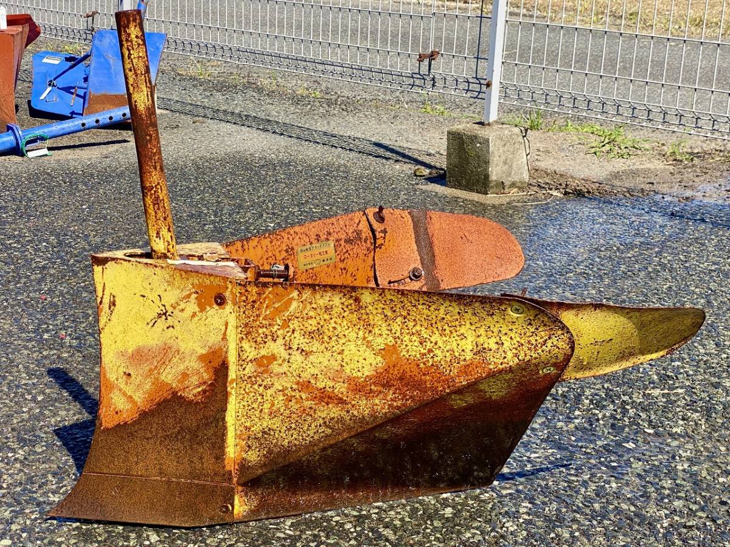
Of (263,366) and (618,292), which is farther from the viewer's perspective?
(618,292)

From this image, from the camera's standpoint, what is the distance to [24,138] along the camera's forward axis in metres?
7.52

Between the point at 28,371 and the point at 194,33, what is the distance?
6.74 m

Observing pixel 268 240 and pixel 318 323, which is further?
pixel 268 240

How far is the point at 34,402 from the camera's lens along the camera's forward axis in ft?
11.8

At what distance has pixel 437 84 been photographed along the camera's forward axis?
29.8ft

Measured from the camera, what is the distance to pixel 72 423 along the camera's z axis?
3439 mm

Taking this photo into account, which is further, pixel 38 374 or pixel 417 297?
pixel 38 374

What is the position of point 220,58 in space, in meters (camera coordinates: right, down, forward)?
(-1.56, -2.32, 9.72)

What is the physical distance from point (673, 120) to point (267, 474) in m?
7.07

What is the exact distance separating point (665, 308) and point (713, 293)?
248 centimetres

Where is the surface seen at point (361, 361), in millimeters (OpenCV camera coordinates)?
(-10, 262, 2664)

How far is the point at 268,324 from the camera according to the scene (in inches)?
104

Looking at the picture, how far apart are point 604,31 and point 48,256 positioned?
14.8ft

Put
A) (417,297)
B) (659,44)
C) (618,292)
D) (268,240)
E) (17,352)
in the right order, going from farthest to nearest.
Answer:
(659,44) → (618,292) → (17,352) → (268,240) → (417,297)

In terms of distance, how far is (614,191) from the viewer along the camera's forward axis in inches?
278

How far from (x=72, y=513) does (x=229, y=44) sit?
7.52 m

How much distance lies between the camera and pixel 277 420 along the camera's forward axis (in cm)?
268

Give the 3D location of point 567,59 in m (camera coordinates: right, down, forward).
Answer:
(3.12, -3.29, 13.82)

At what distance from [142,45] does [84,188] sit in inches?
172

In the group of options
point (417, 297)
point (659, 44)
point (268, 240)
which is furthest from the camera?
point (659, 44)

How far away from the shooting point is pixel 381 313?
104 inches

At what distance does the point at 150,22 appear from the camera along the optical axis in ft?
43.2
